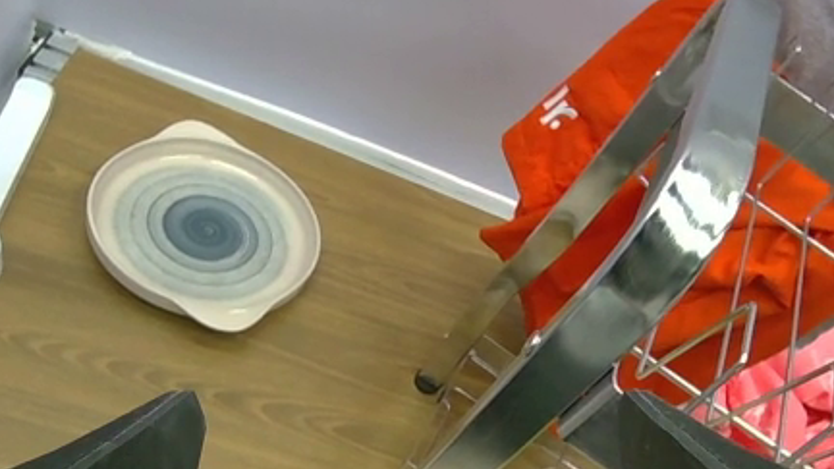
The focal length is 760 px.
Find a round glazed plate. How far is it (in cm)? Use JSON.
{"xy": [203, 228], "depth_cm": 62.8}
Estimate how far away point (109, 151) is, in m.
0.648
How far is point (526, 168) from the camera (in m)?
0.596
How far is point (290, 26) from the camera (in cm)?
71.2
